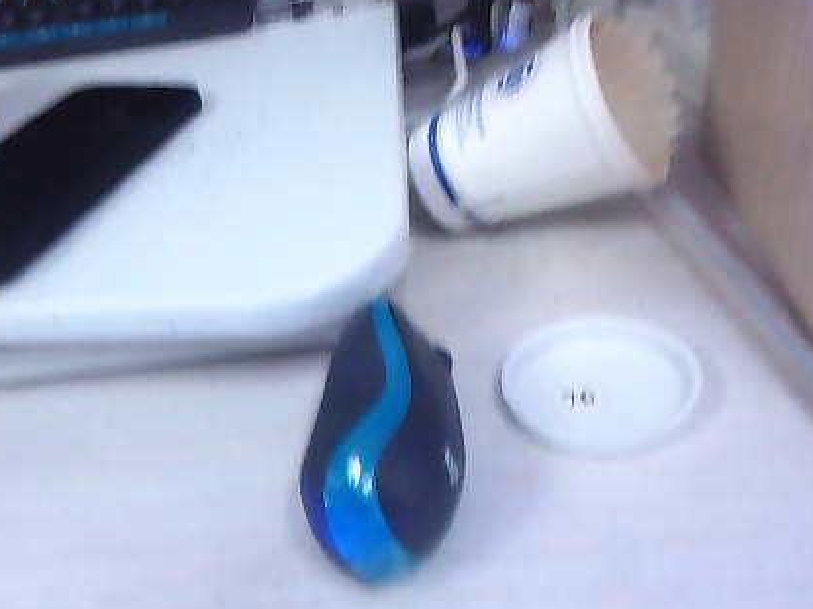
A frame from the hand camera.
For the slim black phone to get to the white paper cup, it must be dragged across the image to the right.
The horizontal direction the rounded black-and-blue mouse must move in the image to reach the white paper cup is right.
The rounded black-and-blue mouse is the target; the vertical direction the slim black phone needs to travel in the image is down.
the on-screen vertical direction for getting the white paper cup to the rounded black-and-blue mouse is down
